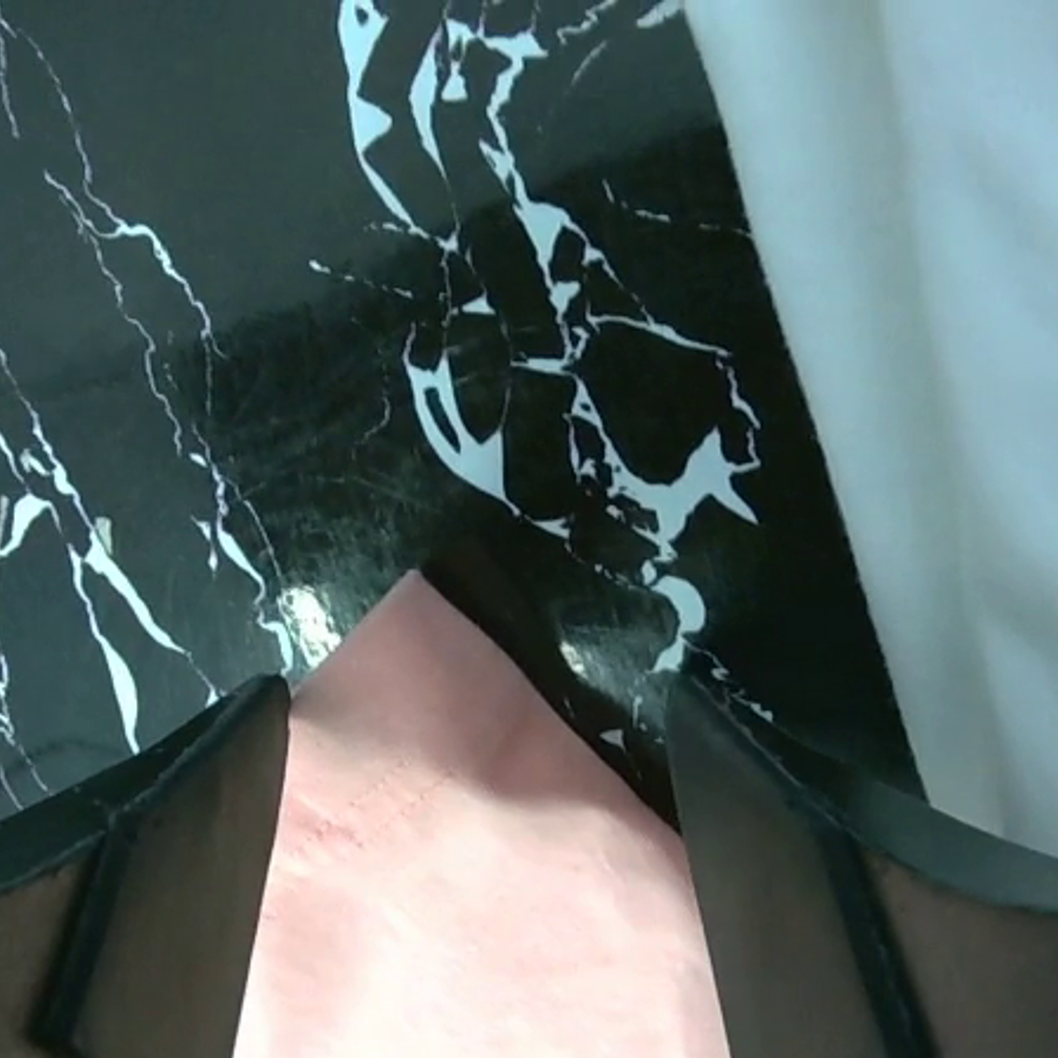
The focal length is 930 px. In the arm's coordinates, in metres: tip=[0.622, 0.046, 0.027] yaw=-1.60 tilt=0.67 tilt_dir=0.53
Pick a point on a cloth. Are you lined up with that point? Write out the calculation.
Cloth: pixel (480, 962)
Going straight down, the gripper lands at: (489, 683)
Offset right in the image ≈ -0.005 m
Offset up in the image ≈ -0.063 m
Image right, in the arm's axes = (cos(yaw), sin(yaw)) = (cos(-1.60), sin(-1.60)) = (-0.029, -1.000)
Image up, in the arm's axes = (-sin(yaw), cos(yaw)) = (1.000, -0.029)
Move = offset right · image right + offset up · image up = -0.005 · (-0.029, -1.000) + (-0.063) · (1.000, -0.029) = (-0.063, 0.007) m
Target = tip + move = (0.622, 0.046) + (-0.063, 0.007) = (0.559, 0.053) m
Length of the move = √((-0.063)² + 0.007²) = 0.063 m
Lined up (within 0.02 m)? 0.063 ≥ 0.02, so no
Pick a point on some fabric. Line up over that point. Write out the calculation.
Fabric: pixel (988, 183)
Going straight down, the gripper lands at: (489, 683)
Offset right in the image ≈ 0.063 m
Offset up in the image ≈ 0.074 m
Image right, in the arm's axes = (cos(yaw), sin(yaw)) = (cos(-1.60), sin(-1.60)) = (-0.029, -1.000)
Image up, in the arm's axes = (-sin(yaw), cos(yaw)) = (1.000, -0.029)
Move = offset right · image right + offset up · image up = 0.063 · (-0.029, -1.000) + 0.074 · (1.000, -0.029) = (0.072, -0.065) m
Target = tip + move = (0.622, 0.046) + (0.072, -0.065) = (0.694, -0.019) m
Length of the move = √(0.072² + (-0.065)²) = 0.097 m
Already lined up (within 0.02 m)? 0.097 ≥ 0.02, so no
